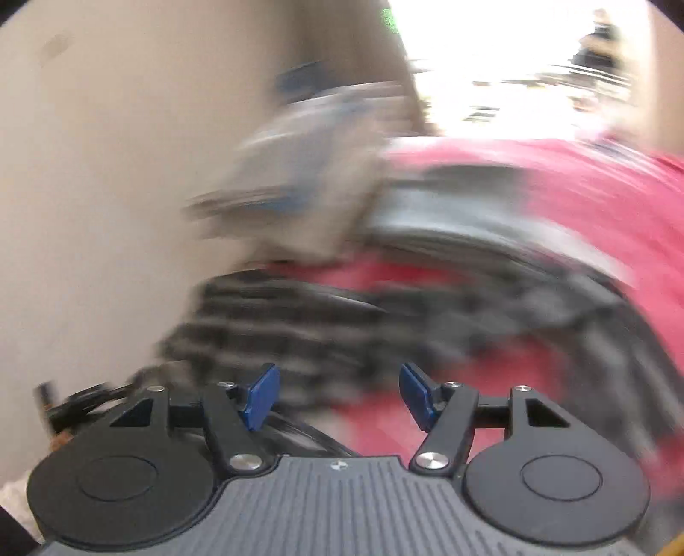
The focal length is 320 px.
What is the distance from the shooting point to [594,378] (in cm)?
24.7

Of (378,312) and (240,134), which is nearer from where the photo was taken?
(378,312)

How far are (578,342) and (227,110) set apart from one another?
1597 mm

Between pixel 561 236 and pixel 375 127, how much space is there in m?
0.395

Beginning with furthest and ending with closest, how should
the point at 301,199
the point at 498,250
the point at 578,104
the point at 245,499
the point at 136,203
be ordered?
the point at 578,104 > the point at 136,203 > the point at 301,199 > the point at 498,250 > the point at 245,499

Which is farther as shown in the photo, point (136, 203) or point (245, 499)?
point (136, 203)

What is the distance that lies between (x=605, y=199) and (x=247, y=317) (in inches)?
26.33

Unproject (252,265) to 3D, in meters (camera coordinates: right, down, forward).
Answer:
(-0.179, -0.061, 0.608)

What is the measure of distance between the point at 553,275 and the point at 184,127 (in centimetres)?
142.3

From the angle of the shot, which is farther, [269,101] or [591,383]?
[269,101]

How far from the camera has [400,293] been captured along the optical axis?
0.417m

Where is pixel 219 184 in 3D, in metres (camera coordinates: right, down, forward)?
(-0.187, -0.170, 0.434)

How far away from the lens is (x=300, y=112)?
43.3 cm

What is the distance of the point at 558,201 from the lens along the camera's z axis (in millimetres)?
450

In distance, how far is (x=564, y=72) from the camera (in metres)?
1.253

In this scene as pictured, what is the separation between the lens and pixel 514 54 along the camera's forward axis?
4.745 ft

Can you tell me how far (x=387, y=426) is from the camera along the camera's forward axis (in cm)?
32.1

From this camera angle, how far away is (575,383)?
0.252 metres

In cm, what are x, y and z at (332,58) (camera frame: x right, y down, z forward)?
(-5.8, -124.2, 132.0)

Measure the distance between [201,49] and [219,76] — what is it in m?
0.178

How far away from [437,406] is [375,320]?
1.038ft

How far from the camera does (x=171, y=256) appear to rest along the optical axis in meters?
1.194

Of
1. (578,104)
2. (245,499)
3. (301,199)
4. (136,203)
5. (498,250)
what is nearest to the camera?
(245,499)
